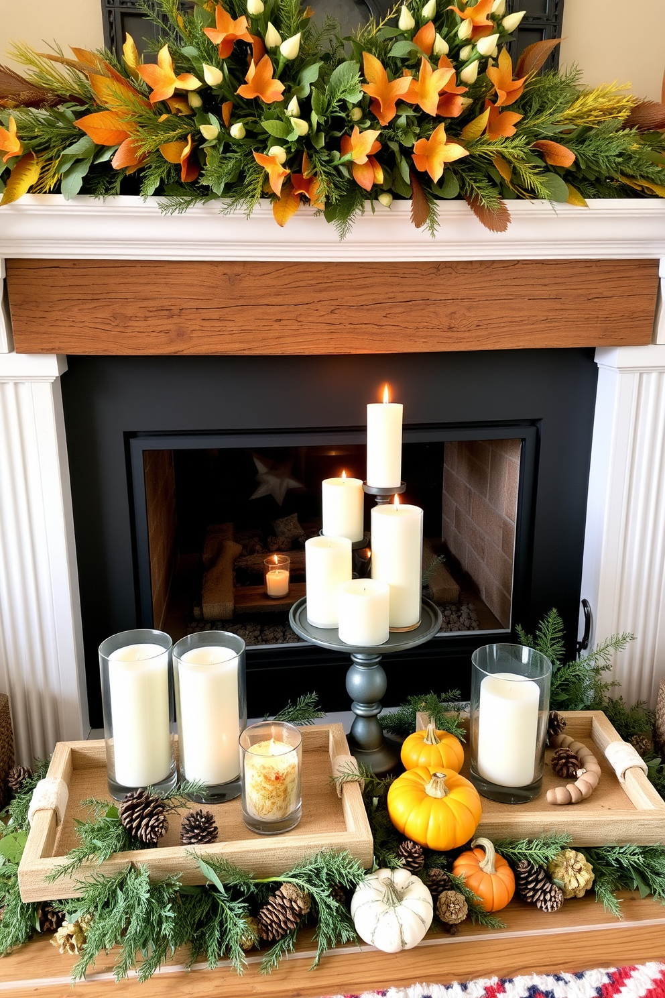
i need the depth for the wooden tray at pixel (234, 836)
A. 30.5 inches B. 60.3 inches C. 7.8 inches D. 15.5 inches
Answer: B
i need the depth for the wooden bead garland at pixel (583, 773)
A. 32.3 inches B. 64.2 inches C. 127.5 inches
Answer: B
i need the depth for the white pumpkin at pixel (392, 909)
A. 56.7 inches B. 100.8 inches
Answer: A
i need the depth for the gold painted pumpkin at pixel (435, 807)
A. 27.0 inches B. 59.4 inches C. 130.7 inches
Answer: B
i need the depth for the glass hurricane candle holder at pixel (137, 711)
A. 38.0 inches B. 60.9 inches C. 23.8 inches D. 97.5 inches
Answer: B
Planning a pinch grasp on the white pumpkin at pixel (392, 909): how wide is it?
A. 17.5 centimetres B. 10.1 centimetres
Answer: B
